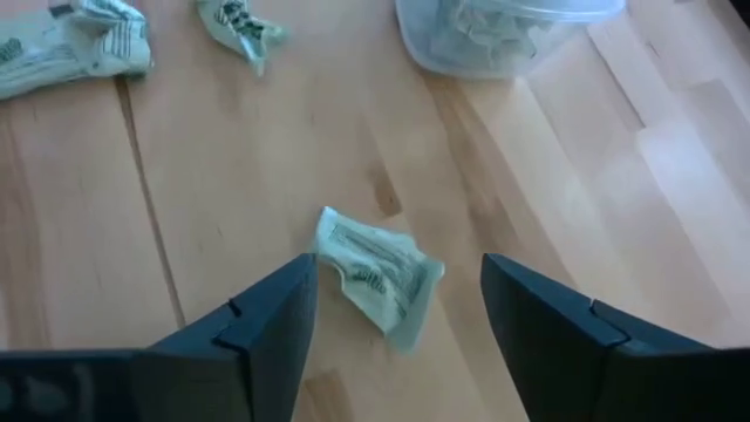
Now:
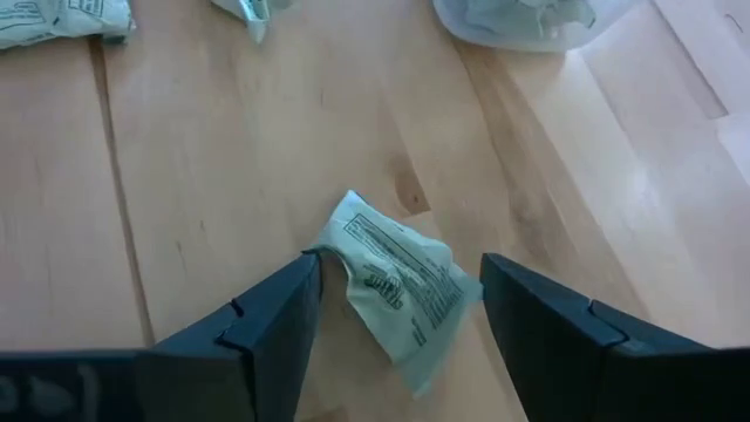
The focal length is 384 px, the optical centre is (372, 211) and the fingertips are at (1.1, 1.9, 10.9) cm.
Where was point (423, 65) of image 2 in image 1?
[396, 91]
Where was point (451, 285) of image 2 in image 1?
[418, 267]
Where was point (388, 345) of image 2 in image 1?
[379, 320]
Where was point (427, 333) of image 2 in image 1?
[406, 307]
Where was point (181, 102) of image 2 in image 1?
[194, 127]
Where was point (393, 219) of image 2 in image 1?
[369, 225]
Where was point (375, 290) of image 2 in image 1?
[364, 282]
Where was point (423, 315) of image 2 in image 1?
[402, 295]
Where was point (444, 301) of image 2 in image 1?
[415, 281]
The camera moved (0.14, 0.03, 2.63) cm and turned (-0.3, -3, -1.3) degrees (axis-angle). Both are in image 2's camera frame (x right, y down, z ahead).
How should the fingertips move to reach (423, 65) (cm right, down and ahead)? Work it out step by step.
Same point in image 1: (396, 91)
Lens distortion: small
With the camera's turn undone = (396, 91) rotated by (0.3, 3, 1.3) degrees = (419, 89)
Parallax in y = 89 - 65 = 24 px
Pixels from centre = 89 - 211 = -122 px
Depth = (focal length * move down - pixels from centre * move ahead) / parallax = (384 * 0.03 - (-122) * 2.63) / 24 = (11.52 - (-320.86)) / 24 = 332.38 / 24 = 13.8 cm
Right of the camera = (x - centre x) * depth / focal length = (423 - 372) * 13.8 / 384 = 1.8 cm
Down from the camera = (y - centre y) * depth / focal length = (65 - 211) * 13.8 / 384 = -5.2 cm
From the fingertips = (right, down, depth) - fingertips = (1.8, -5.2, 13.8) - (1.1, 1.9, 10.9) = (0.7, -7.1, 2.9) cm
Is that point where the fingertips would close? no
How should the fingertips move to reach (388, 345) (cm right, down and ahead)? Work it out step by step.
Same point in image 1: (379, 320)
Lens distortion: small
With the camera's turn undone = (379, 320) rotated by (0.3, 3, 1.3) degrees = (397, 318)
Parallax in y = 318 - 345 = -27 px
Pixels from centre = 318 - 211 = 107 px
Depth = (focal length * move down - pixels from centre * move ahead) / parallax = (384 * 0.03 - 107 * 2.63) / (-27) = (11.52 - 281.41) / (-27) = -269.89 / (-27) = 10.0 cm
Right of the camera = (x - centre x) * depth / focal length = (388 - 372) * 10.0 / 384 = 0.4 cm
Down from the camera = (y - centre y) * depth / focal length = (345 - 211) * 10.0 / 384 = 3.5 cm
From the fingertips = (right, down, depth) - fingertips = (0.4, 3.5, 10.0) - (1.1, 1.9, 10.9) = (-0.7, 1.6, -0.9) cm
Is that point where the fingertips would close? maybe
